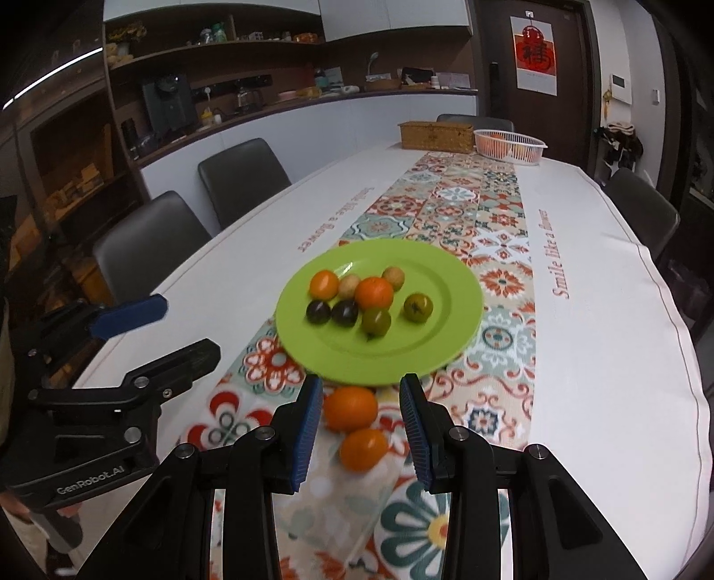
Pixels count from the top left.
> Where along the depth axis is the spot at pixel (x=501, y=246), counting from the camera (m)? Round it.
0.36 metres
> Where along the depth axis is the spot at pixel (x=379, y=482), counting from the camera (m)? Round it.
0.17 metres
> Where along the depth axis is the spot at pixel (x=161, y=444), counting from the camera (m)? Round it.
0.20 metres
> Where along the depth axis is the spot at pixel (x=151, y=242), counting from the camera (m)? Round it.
0.65 metres
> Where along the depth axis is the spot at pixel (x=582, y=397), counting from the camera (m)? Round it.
0.18 metres
